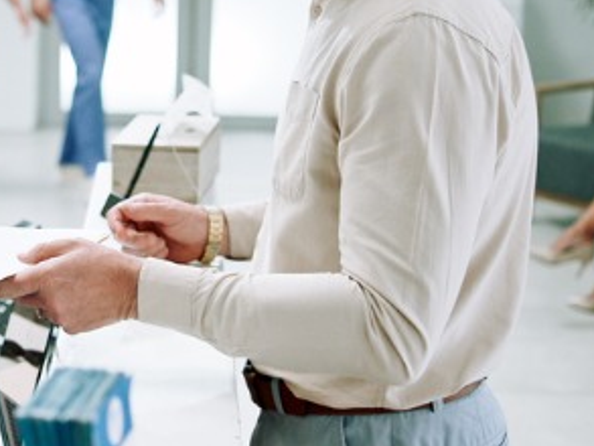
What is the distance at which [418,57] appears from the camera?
1.59 meters

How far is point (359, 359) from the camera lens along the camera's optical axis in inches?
63.4

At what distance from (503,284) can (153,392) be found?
0.69 meters

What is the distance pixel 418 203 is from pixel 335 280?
0.12m

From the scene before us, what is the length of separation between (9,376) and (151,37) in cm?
620

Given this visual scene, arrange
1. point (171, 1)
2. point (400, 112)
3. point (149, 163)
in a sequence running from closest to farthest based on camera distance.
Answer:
point (400, 112)
point (149, 163)
point (171, 1)

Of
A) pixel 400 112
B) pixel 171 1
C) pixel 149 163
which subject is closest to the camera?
pixel 400 112

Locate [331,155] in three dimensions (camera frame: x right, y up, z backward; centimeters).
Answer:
(4, 7, -171)

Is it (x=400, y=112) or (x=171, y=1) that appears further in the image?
(x=171, y=1)

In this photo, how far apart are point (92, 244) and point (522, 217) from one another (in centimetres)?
48

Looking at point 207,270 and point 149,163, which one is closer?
point 207,270

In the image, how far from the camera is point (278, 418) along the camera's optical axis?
1881mm

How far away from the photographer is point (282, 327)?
1621mm

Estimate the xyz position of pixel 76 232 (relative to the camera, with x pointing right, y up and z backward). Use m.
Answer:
(-0.29, -0.01, -2.07)

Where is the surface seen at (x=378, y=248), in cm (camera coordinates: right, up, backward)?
(8, -2, -157)

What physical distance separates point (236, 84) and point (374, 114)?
6.70 metres

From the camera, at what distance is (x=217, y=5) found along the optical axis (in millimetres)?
8106

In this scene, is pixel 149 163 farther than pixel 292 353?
Yes

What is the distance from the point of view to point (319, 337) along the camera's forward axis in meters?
1.60

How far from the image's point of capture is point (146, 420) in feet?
7.20

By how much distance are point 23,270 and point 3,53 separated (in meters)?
6.38

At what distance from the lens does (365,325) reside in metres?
1.59

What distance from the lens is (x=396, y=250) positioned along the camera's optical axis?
157 cm
